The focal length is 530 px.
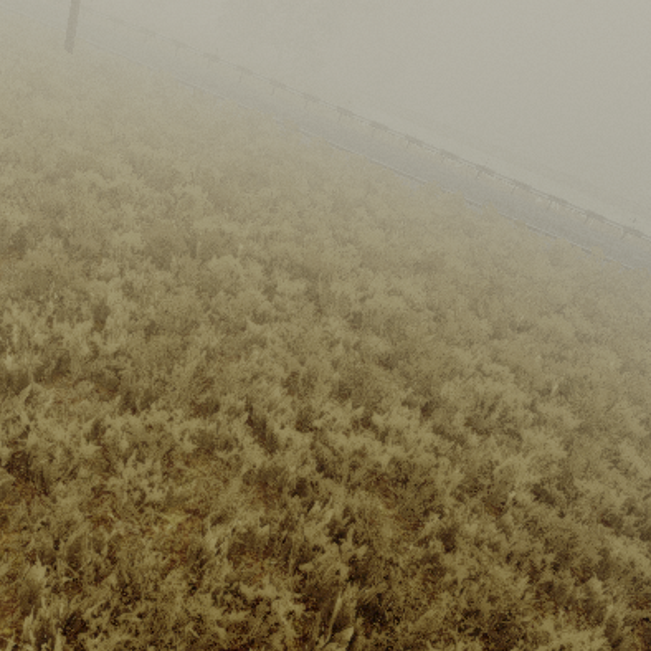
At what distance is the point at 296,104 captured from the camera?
98.1ft

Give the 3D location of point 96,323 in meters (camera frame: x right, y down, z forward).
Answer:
(-2.61, -0.05, 5.99)

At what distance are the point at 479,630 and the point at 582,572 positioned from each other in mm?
1790

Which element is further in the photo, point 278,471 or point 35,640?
point 278,471

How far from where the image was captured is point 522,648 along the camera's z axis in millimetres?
4219

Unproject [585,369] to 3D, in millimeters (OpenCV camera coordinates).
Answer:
(4129, 652, 8585)

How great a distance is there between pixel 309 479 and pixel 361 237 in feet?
21.8

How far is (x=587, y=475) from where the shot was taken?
20.9 ft

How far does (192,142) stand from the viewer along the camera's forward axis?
13651mm

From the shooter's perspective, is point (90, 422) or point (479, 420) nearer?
point (90, 422)

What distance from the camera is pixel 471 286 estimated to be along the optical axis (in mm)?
11548

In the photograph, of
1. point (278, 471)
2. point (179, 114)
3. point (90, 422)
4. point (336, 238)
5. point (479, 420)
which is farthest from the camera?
point (179, 114)

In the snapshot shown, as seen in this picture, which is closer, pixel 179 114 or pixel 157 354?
pixel 157 354

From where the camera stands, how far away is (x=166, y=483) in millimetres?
4196

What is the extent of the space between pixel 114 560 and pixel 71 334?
2001 millimetres

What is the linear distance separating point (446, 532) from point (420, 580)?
1.73ft

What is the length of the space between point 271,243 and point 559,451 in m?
5.36

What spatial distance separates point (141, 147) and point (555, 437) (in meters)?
8.89

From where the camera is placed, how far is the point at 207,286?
7.27 metres

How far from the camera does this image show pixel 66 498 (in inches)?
136

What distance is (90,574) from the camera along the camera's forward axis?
3.61 meters

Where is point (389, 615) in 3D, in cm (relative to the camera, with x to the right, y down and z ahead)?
(46, 210, 408)

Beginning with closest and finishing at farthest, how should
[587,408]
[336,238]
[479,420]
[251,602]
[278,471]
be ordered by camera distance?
[251,602] < [278,471] < [479,420] < [587,408] < [336,238]
